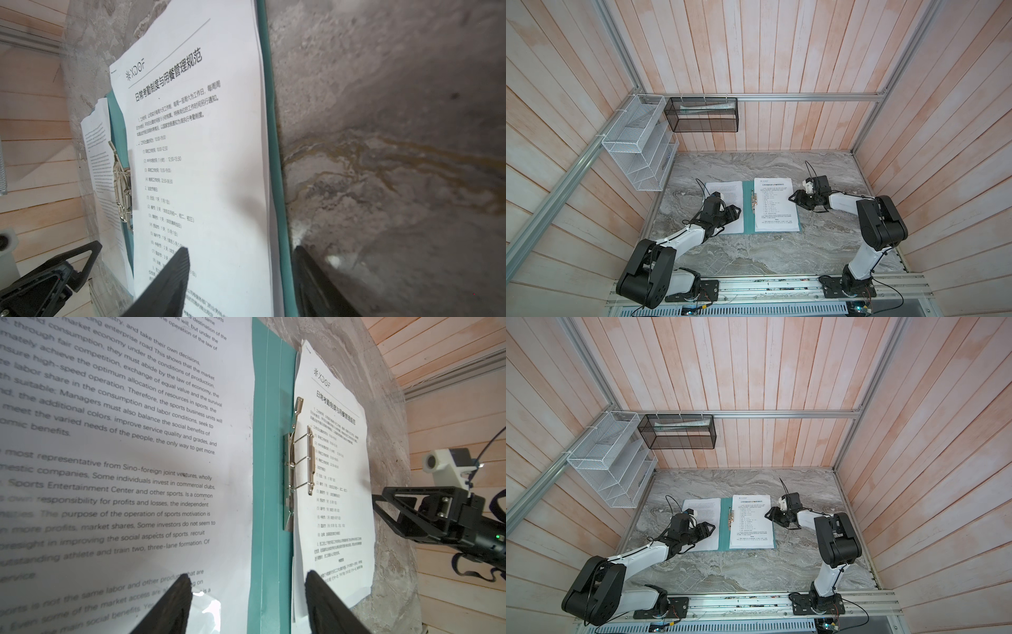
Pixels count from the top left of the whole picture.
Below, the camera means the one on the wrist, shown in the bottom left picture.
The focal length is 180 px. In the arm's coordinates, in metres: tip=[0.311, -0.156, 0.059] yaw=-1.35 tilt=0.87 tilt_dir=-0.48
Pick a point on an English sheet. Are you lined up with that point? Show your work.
English sheet: pixel (123, 470)
Where the gripper would land if lowered vertically: (208, 562)
Gap right in the image ≈ -0.056 m
Gap up in the image ≈ 0.058 m
Image right, in the arm's axes = (cos(yaw), sin(yaw)) = (cos(-1.35), sin(-1.35)) = (0.219, -0.976)
Image up, in the arm's axes = (-sin(yaw), cos(yaw)) = (0.976, 0.219)
Move = gap right * image right + gap up * image up = -0.056 * (0.219, -0.976) + 0.058 * (0.976, 0.219) = (0.044, 0.067) m
Target = tip + move = (0.311, -0.156) + (0.044, 0.067) = (0.355, -0.089) m
Distance to move = sqrt(0.044^2 + 0.067^2) = 0.080 m
Lined up (within 0.02 m)? 0.080 >= 0.02, so no
